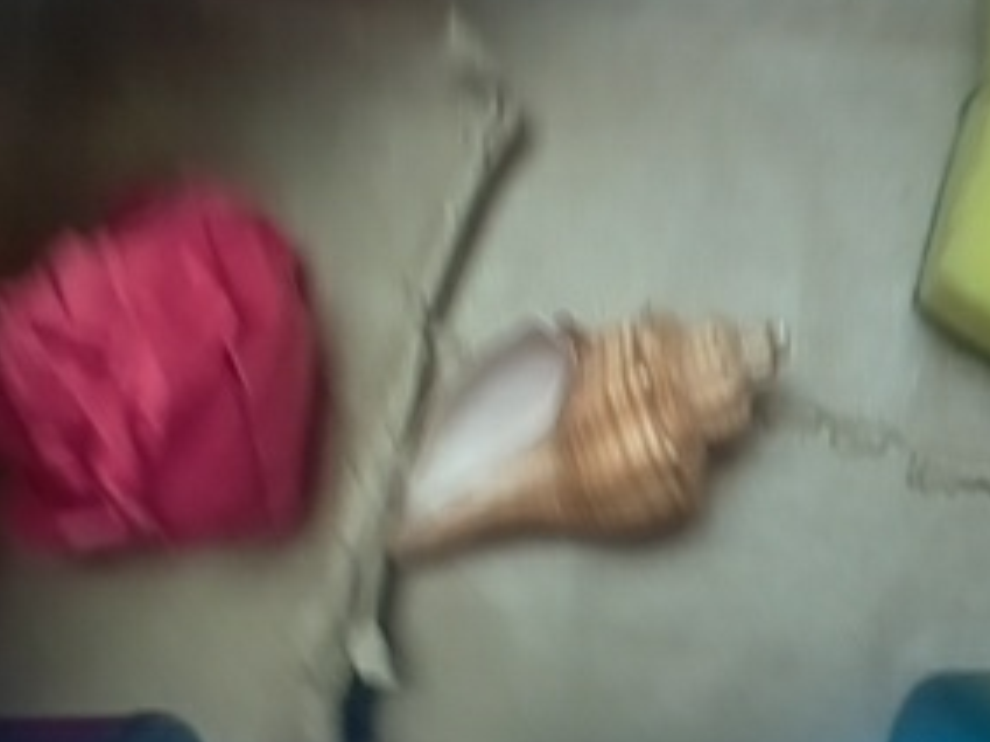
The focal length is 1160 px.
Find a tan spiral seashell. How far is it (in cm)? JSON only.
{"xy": [582, 435], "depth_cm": 16.2}
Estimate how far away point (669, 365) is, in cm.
16.1
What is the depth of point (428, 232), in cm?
19.4
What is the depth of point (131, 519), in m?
0.16
